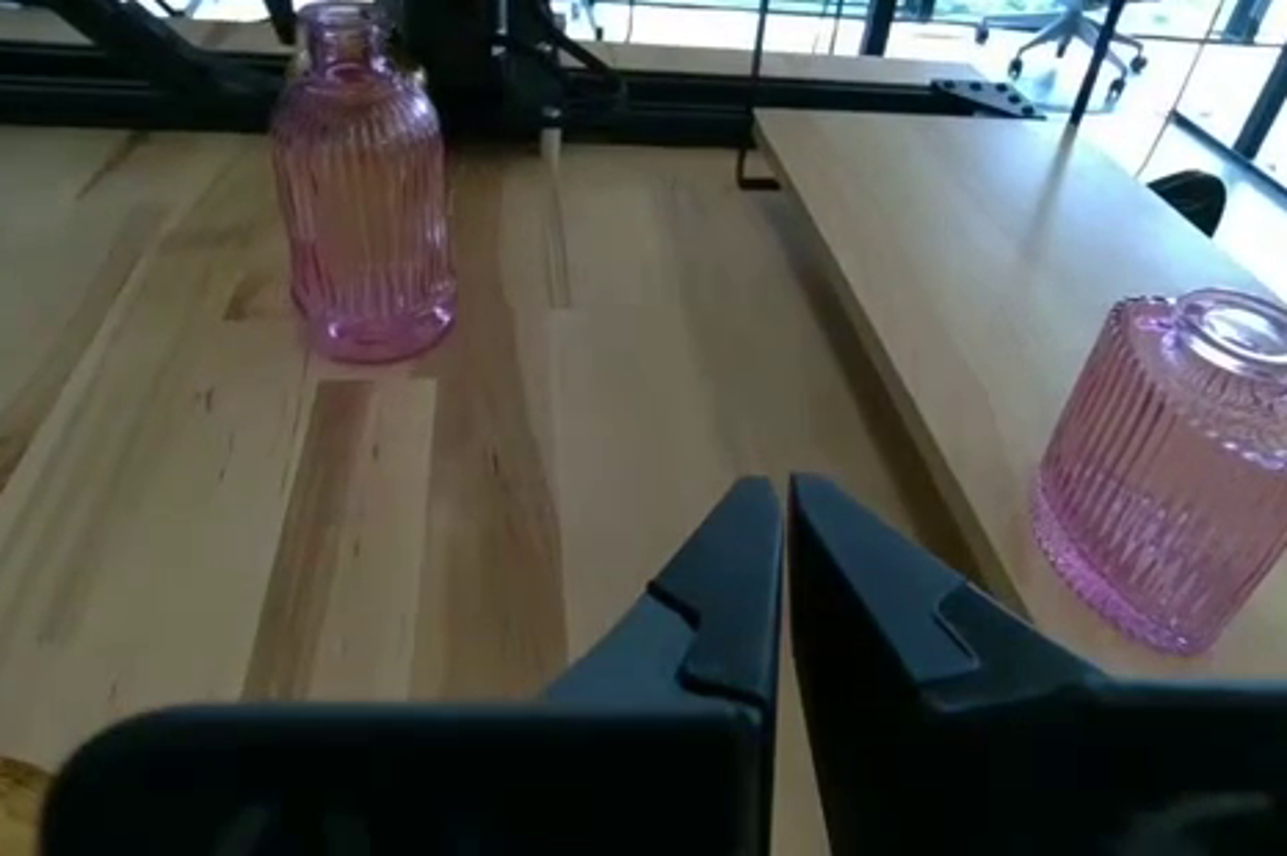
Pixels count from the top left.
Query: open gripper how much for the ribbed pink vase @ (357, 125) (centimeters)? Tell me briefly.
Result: Just about 5.8 cm.
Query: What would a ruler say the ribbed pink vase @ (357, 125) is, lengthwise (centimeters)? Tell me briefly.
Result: My estimate is 13.1 cm.
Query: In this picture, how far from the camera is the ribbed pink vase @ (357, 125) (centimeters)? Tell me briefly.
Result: It's roughly 30.9 cm from the lens.
